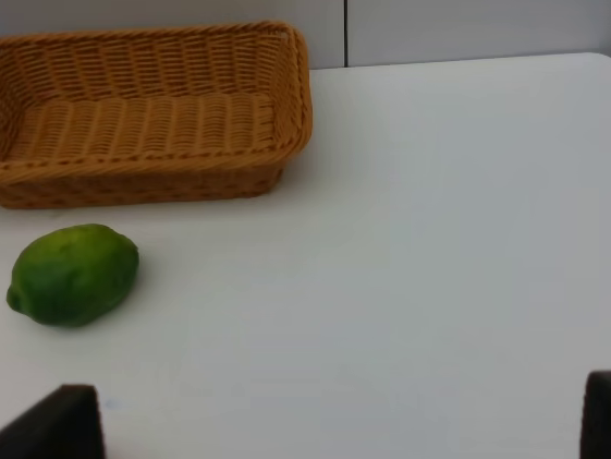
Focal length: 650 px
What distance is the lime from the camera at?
43.6 centimetres.

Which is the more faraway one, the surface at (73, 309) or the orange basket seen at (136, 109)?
The orange basket seen at (136, 109).

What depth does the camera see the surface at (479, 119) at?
60.4 centimetres.

